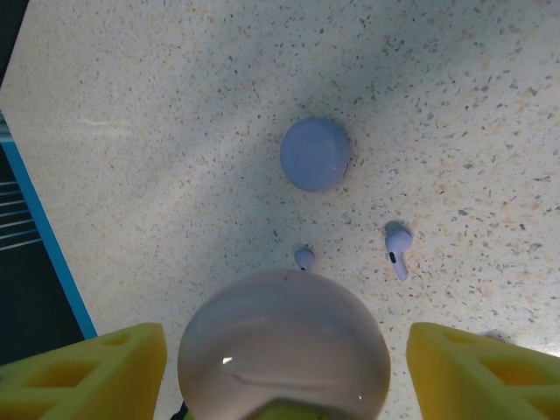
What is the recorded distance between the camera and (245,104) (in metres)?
0.268

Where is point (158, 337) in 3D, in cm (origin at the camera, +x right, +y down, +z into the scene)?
(-3.2, 3.2, 8.9)

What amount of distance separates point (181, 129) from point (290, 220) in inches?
5.40

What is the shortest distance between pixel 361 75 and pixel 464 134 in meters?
0.071

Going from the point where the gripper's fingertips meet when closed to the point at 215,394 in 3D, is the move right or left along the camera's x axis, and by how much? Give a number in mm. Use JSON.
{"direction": "left", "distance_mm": 18}

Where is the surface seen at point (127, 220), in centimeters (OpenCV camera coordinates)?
(-17.9, 0.8, 39.7)

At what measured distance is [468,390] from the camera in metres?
0.065

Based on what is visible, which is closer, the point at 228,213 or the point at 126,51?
the point at 228,213

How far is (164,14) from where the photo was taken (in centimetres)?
29.7

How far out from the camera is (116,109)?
0.366 metres

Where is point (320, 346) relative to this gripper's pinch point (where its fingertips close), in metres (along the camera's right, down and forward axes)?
(0.008, -0.003, -0.013)

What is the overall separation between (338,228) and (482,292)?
96mm

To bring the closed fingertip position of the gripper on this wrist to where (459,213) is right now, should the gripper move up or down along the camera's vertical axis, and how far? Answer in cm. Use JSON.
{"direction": "up", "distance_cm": 3.4}

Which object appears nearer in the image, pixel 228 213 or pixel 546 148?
pixel 546 148

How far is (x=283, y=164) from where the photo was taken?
0.236 metres

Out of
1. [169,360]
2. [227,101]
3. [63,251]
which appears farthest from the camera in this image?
[63,251]

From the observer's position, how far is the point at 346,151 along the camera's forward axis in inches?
8.47

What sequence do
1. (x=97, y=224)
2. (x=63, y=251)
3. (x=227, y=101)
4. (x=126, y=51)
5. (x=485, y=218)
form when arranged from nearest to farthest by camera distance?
(x=485, y=218) → (x=227, y=101) → (x=126, y=51) → (x=97, y=224) → (x=63, y=251)

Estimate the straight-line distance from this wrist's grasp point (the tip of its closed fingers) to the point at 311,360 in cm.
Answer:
1.4

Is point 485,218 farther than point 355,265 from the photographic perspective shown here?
No

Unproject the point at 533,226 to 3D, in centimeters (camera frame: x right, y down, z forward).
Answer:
(13.2, 0.7, 17.7)

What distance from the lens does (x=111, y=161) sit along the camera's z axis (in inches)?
15.43

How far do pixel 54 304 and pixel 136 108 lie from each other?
40.0 cm

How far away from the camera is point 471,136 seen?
0.608 feet

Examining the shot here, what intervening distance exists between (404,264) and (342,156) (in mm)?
81

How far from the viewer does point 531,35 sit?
0.534ft
